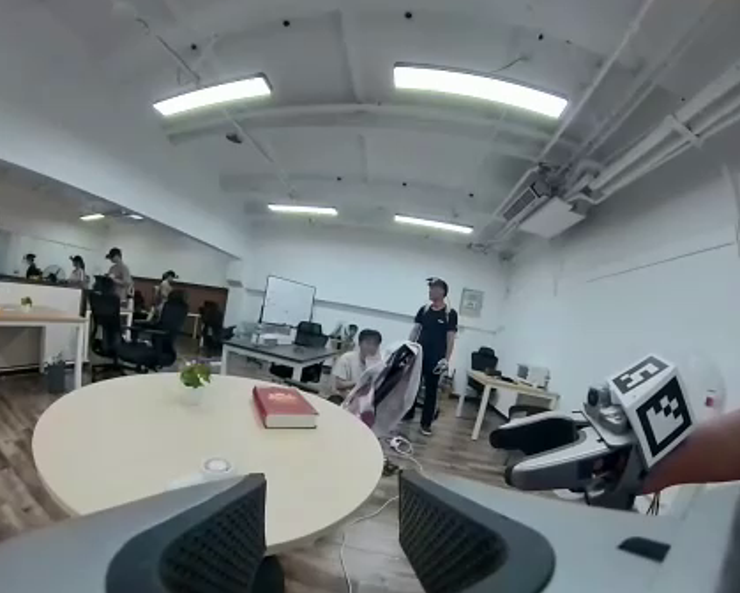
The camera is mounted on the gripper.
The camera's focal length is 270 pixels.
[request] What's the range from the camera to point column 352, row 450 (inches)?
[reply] 26.8 inches.
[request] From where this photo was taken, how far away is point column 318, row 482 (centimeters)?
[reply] 48.7 centimeters.
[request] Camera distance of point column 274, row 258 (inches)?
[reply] 233.8 inches.
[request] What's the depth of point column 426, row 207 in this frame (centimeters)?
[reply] 477.7 centimeters.
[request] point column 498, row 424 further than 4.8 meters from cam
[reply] No.
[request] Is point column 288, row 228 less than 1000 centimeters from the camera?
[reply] Yes.
